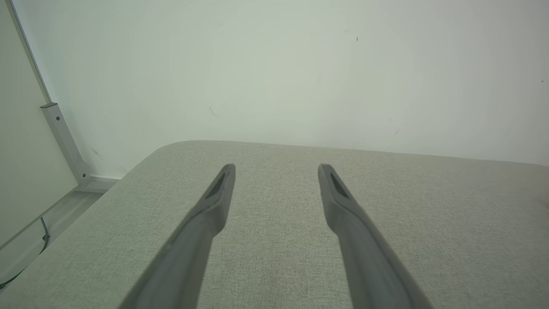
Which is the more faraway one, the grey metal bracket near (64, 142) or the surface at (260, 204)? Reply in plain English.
Of the grey metal bracket near (64, 142) and the surface at (260, 204), the camera is farther from the grey metal bracket near (64, 142).

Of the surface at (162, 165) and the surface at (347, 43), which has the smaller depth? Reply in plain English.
Between the surface at (162, 165) and the surface at (347, 43), the one more in the foreground is the surface at (162, 165).

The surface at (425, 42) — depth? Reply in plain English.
The depth of the surface at (425, 42) is 0.525 metres.

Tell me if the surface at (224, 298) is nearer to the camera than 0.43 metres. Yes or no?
Yes.

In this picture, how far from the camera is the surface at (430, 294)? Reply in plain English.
The surface at (430, 294) lies at roughly 0.206 metres from the camera.

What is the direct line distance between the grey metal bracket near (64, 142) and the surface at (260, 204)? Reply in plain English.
The distance from the grey metal bracket near (64, 142) to the surface at (260, 204) is 0.739 metres.

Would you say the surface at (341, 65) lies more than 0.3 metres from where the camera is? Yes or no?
Yes.

